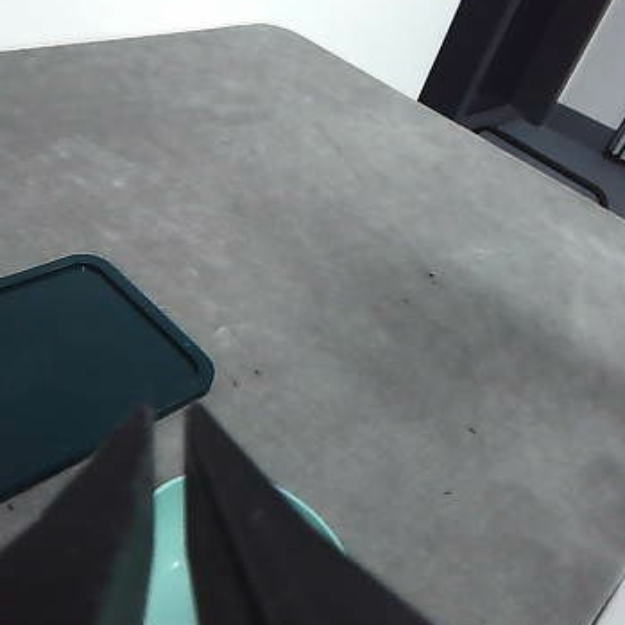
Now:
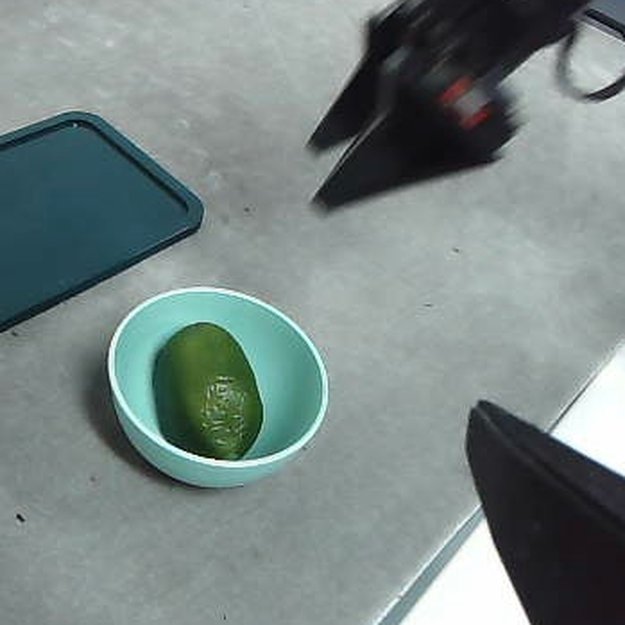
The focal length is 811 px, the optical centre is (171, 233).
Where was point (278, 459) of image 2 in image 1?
out of view
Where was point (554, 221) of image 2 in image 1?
[566, 402]
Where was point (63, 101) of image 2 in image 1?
[71, 241]
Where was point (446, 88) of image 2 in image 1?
moved
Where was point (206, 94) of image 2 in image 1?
[215, 242]
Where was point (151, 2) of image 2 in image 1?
[160, 143]
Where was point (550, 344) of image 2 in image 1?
[574, 544]
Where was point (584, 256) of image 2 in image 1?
[599, 444]
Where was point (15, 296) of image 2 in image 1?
[14, 461]
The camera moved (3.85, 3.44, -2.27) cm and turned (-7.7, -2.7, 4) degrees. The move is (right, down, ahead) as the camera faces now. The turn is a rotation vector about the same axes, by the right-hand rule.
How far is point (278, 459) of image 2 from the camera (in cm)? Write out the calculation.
Match in image 1: out of view, so can't triangulate
Depth by eye ≈ 40.7 cm
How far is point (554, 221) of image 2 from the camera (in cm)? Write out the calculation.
Match in image 1: (566, 402)
Lens distortion: small
Without the rotation = (566, 402) rotated by (7.7, 2.7, -4) degrees = (615, 264)
Parallax in x = 615 − 554 = 61 px
Pixels from centre = 615 − 171 = 444 px
Depth = (focal length × move right − pixels from centre × move ahead) ÷ parallax = (811 × 3.85 − 444 × (-2.27)) ÷ 61 = (3122.35 − (-1007.88)) ÷ 61 = 4130.23 ÷ 61 = 67.7 cm
